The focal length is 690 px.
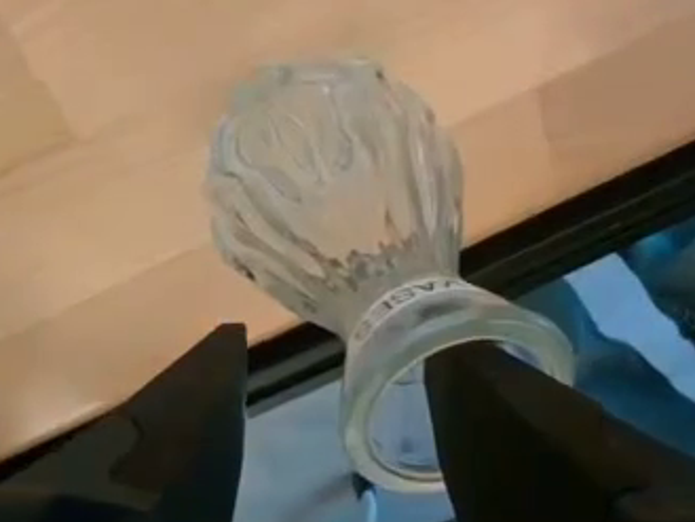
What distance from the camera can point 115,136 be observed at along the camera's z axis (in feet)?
0.584

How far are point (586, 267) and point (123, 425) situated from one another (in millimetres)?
213

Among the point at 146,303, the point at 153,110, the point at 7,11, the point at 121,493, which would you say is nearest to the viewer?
the point at 121,493

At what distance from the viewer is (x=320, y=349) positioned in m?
0.235

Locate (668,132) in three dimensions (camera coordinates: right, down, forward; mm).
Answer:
(105, -43, 236)

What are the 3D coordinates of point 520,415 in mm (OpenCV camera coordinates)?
(18, 17, 77)

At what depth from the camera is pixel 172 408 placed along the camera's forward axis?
2.87 inches

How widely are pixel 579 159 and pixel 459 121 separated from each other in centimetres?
4.8

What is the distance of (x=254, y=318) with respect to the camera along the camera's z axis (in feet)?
0.746

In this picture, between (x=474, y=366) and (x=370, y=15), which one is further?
(x=370, y=15)

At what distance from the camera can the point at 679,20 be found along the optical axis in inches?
8.36

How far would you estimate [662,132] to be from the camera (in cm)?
23.5

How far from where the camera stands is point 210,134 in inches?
7.32

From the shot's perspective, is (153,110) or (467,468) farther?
(153,110)

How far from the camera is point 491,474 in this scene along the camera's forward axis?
0.085 m

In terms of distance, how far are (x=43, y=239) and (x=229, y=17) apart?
3.24 inches

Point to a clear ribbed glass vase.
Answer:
[326, 191]

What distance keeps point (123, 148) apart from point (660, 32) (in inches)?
6.38
